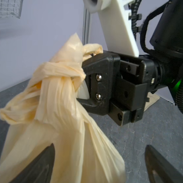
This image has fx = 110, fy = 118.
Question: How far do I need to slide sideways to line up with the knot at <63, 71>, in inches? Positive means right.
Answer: -1

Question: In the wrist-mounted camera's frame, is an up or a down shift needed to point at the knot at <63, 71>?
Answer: up

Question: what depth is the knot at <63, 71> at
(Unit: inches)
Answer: 3

